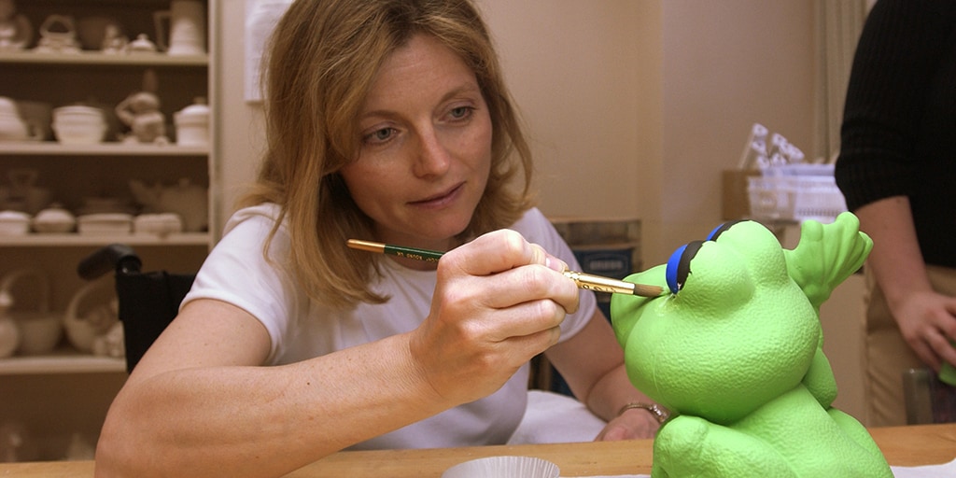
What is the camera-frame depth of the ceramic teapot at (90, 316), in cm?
233.2
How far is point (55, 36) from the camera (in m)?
2.29
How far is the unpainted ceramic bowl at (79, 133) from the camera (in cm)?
227.9
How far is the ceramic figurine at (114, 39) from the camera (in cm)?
231.8
